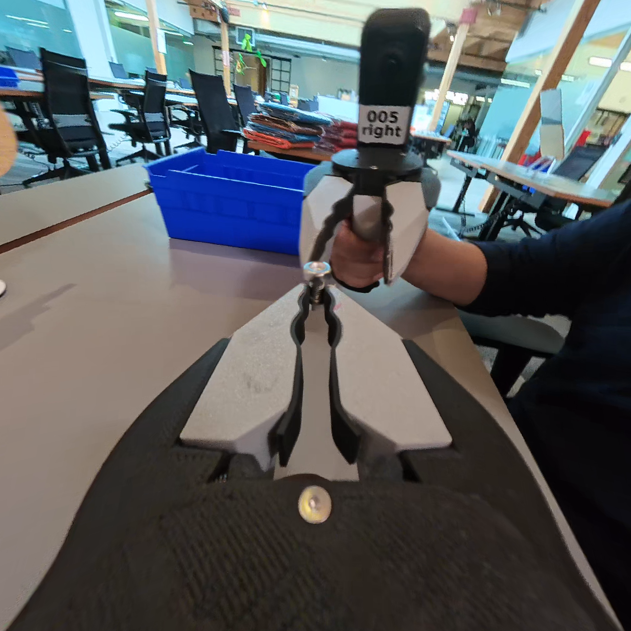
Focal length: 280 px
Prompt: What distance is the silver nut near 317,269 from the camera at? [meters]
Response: 0.136 meters

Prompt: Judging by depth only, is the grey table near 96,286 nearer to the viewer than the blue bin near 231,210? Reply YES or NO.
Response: YES

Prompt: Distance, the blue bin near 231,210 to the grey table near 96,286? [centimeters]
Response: 19.0 centimeters

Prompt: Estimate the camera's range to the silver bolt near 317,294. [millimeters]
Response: 136 millimeters

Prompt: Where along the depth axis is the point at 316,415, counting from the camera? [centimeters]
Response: 22.2 centimeters

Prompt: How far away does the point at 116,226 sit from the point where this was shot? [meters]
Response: 0.439 meters

